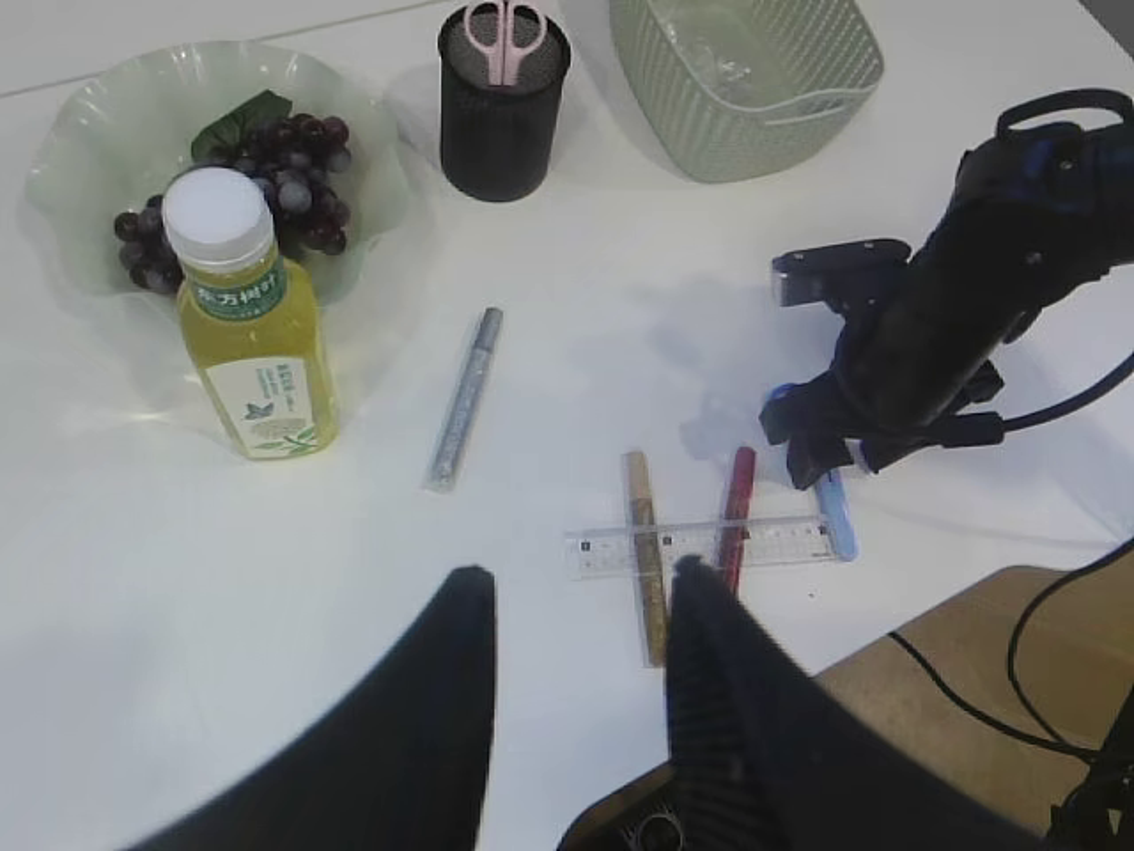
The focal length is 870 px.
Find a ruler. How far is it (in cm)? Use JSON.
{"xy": [599, 554], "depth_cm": 52.0}
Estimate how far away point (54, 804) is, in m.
0.427
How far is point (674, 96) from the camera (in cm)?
61.1
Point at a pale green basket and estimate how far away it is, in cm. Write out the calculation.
Position in the image: (812, 54)
Opposite edges: (635, 91), (872, 91)
Apparent span = 872 - 635 = 237 px
True span: about 17.1 cm
Distance = focal length * true span / apparent span = 870 * 17.1 / 237 = 62.8 cm
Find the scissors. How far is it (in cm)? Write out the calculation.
Position in the image: (505, 54)
Opposite edges: (472, 43), (541, 43)
Apparent span = 541 - 472 = 69 px
True span: about 4.5 cm
Distance = focal length * true span / apparent span = 870 * 4.5 / 69 = 56.7 cm
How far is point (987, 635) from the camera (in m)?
1.308
